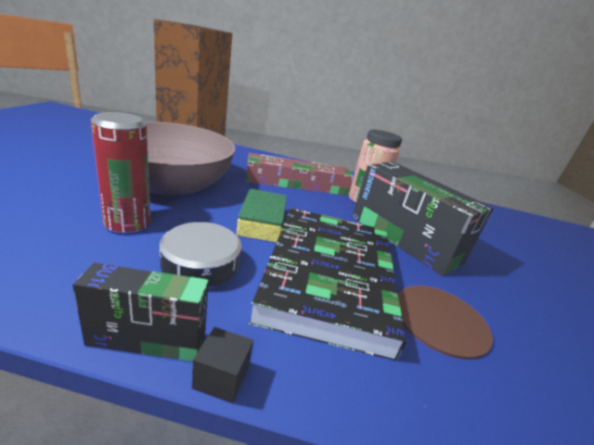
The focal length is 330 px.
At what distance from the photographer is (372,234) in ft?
1.495

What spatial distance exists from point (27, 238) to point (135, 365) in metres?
0.221

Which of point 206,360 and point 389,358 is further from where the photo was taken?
point 389,358

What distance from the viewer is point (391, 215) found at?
0.490 m

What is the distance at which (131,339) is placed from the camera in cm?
25.8

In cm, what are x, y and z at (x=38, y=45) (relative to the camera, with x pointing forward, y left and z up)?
(121.6, 95.2, 65.1)

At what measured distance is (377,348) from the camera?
30.5 centimetres

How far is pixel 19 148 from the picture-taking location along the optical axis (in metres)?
0.552

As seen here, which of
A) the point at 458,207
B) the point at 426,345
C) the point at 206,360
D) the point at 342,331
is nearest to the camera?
the point at 206,360

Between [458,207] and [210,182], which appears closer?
[458,207]

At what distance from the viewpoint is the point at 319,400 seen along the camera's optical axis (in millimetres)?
259

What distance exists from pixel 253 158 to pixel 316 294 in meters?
0.344

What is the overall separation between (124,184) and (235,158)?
0.350 meters

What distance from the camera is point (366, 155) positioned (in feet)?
1.832

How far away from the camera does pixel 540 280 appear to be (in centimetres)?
48.2

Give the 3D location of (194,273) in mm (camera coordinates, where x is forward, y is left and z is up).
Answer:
(326, 101, -51)

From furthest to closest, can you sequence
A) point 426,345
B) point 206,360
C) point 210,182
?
point 210,182 > point 426,345 > point 206,360

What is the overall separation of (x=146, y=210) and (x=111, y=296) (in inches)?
7.36

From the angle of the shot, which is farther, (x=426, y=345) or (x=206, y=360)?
(x=426, y=345)

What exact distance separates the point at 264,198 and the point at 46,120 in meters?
0.554

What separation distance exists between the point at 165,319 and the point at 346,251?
22.7 centimetres

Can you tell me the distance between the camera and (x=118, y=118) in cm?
35.2

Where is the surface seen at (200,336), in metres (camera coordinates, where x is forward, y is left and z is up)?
(0.264, 0.077, -0.091)
